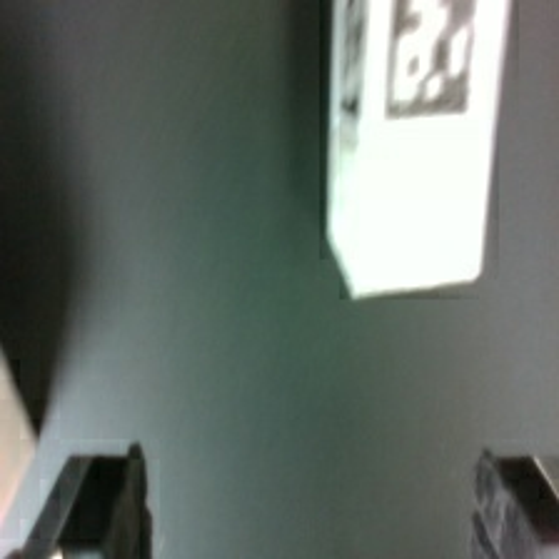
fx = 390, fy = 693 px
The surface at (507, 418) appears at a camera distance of 13.9 cm.
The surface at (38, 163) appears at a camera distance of 10.7 cm.
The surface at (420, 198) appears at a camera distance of 8.8 cm.
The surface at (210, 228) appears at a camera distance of 11.5 cm.
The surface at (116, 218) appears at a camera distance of 11.2 cm.
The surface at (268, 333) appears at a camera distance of 12.3 cm.
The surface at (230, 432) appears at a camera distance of 12.8 cm.
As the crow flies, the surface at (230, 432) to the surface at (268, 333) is 2.3 cm.
